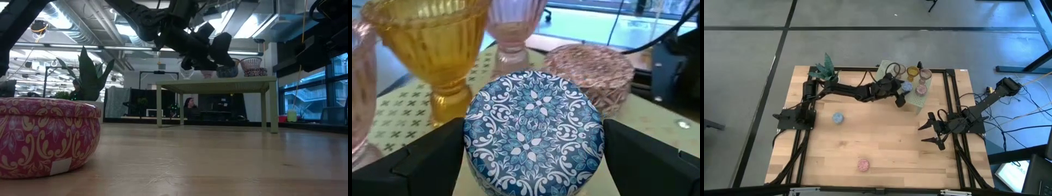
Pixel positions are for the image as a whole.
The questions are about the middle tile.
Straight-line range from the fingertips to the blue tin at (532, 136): 12mm.
